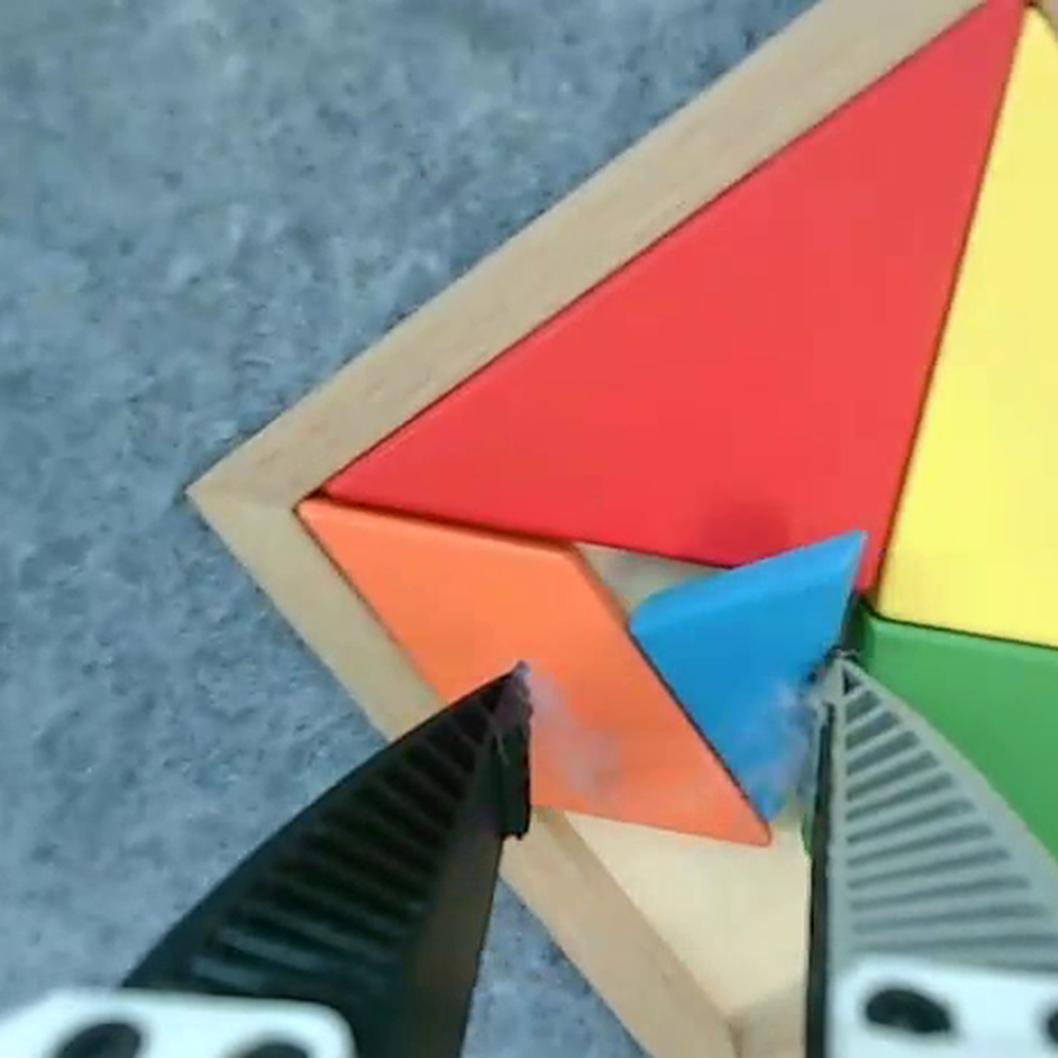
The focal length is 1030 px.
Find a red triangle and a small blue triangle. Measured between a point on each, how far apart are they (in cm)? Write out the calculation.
Red triangle: at (746, 364), depth ~ 11.6 cm
Small blue triangle: at (746, 640), depth ~ 12.2 cm
Difference in the image plane ~ 3.2 cm
Depth difference = 12.2 - 11.6 = 0.6 cm
Distance = sqrt(difference in the image plane**2 + depth difference**2) = sqrt(3.2**2 + 0.6**2) = 3.3 cm
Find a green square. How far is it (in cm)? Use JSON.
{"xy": [1008, 707], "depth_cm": 12.4}
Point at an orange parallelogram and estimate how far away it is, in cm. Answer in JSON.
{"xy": [469, 608], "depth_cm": 12.6}
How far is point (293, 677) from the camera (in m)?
0.139
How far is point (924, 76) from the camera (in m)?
0.106
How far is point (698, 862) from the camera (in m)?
0.141
